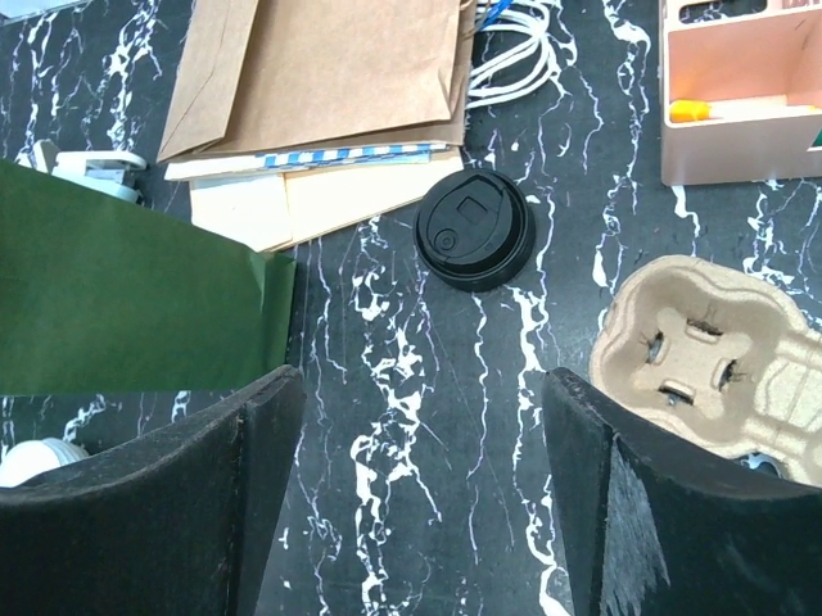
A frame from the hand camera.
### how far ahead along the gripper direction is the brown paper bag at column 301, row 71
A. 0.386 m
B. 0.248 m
A.

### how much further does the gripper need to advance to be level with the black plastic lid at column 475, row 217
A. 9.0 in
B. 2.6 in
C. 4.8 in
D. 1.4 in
A.

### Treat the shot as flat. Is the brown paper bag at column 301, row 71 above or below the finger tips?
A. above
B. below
A.

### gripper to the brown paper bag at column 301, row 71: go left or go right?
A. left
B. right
A.

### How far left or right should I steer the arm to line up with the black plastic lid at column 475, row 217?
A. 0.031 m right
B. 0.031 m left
A.

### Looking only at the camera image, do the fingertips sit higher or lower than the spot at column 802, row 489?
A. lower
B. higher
B.

